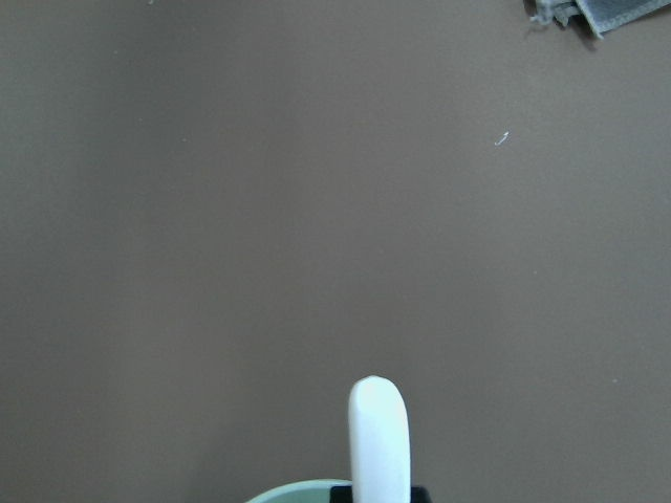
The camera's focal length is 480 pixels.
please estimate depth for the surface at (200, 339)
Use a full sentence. The camera sees the surface at (200, 339) at a depth of 29.3 centimetres.
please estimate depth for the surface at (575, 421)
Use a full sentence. The camera sees the surface at (575, 421) at a depth of 25.1 centimetres.
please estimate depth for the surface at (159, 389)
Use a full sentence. The camera sees the surface at (159, 389) at a depth of 29.1 centimetres.
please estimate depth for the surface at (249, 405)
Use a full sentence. The camera sees the surface at (249, 405) at a depth of 28.0 centimetres.
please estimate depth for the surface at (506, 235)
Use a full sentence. The camera sees the surface at (506, 235) at a depth of 27.5 centimetres.
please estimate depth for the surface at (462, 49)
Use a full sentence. The camera sees the surface at (462, 49) at a depth of 30.3 centimetres.
